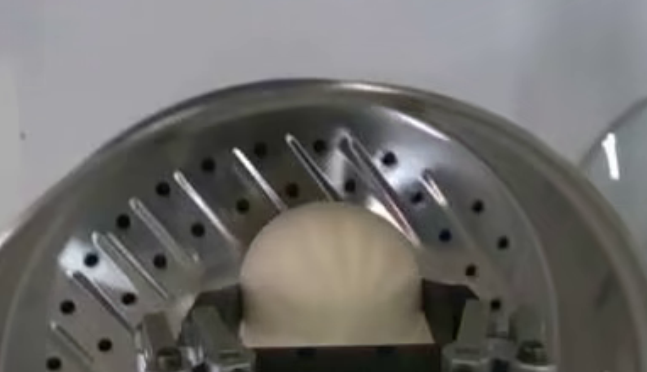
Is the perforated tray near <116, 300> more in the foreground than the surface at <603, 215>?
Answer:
no
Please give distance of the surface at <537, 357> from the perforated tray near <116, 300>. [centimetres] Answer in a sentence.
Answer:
Between the surface at <537, 357> and the perforated tray near <116, 300>, the distance is 18.6 cm.
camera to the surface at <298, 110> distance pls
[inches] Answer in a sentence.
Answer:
Along the camera's viewing axis, the surface at <298, 110> is 10.2 in out.
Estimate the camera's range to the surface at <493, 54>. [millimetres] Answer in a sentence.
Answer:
The surface at <493, 54> has a depth from the camera of 433 mm.
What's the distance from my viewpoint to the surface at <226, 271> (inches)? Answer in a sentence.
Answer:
The surface at <226, 271> has a depth from the camera of 10.4 in.
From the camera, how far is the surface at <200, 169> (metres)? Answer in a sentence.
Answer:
The surface at <200, 169> is at a depth of 0.254 m.
